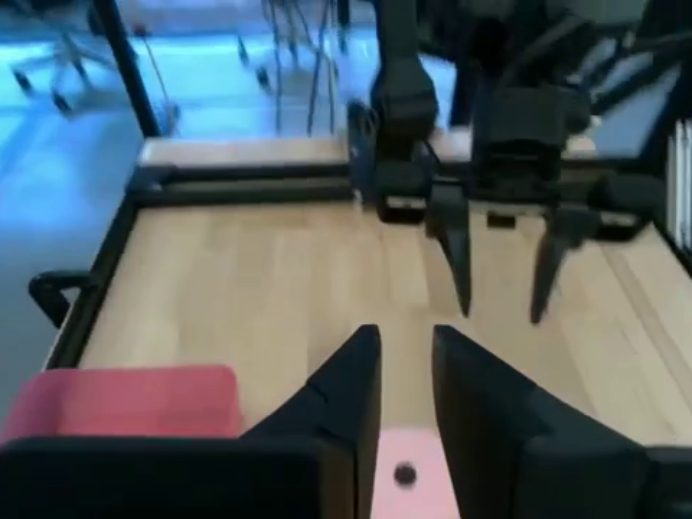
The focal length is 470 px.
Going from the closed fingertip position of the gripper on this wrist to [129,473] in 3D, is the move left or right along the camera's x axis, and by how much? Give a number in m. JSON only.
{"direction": "left", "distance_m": 0.030}

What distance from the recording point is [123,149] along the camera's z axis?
2037 millimetres

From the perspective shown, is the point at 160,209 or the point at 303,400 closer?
the point at 303,400

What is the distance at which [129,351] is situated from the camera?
0.485 metres

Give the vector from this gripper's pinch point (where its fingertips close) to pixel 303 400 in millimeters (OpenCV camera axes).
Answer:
(-19, 1, -40)

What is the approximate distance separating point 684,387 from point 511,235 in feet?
0.795

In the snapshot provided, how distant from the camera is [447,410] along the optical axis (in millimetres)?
89

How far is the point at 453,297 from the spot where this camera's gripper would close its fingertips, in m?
0.427

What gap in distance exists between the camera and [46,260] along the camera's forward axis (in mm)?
1592

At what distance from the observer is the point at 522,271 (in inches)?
21.38

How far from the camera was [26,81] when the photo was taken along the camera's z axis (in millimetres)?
2384

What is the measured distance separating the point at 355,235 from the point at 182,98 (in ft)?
6.082

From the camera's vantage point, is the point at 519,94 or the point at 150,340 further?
the point at 150,340

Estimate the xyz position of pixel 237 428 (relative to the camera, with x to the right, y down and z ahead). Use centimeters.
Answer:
(-9.8, 15.3, 42.2)

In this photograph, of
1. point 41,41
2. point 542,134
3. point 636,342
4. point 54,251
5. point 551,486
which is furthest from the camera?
point 41,41

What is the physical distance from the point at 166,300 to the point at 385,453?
1.032ft

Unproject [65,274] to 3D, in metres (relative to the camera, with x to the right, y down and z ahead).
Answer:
(-0.303, 0.016, 0.509)

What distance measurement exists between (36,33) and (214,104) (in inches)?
53.01

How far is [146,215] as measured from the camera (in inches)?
24.45

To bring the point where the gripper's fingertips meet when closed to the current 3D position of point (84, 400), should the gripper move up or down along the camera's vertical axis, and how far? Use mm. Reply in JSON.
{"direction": "down", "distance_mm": 101}

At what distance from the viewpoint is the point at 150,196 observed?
0.622m

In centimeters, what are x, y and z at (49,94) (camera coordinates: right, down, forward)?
(-146.8, -81.8, 233.6)

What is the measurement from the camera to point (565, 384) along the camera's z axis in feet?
1.475

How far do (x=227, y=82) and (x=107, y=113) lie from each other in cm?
59.2

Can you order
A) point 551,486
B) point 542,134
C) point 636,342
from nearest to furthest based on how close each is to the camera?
point 551,486 → point 542,134 → point 636,342
